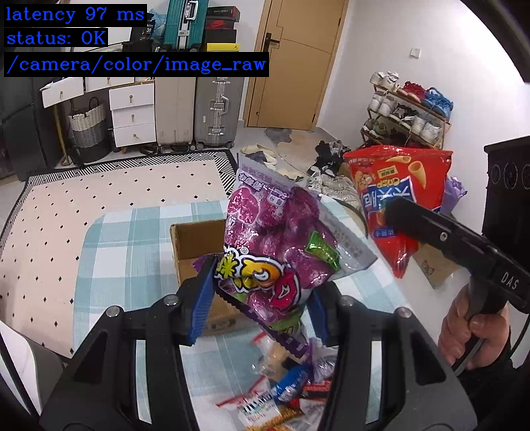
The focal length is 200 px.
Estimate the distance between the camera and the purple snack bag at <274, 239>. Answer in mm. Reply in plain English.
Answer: The depth is 109 mm.
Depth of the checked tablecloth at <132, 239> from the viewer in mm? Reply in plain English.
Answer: Maybe 393 mm.
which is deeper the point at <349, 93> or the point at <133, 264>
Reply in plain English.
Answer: The point at <349, 93>.
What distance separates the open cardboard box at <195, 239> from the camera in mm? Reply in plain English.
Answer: Its depth is about 338 mm.
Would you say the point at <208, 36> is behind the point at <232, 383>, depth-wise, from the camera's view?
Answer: yes
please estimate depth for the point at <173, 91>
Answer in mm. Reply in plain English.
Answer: Roughly 1201 mm.
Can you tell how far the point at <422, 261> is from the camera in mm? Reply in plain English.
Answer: It's 1071 mm away.
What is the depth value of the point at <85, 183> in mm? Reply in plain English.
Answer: Roughly 1069 mm from the viewpoint.
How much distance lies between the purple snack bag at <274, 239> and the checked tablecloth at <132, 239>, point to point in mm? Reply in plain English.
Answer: It comes to 411 mm.
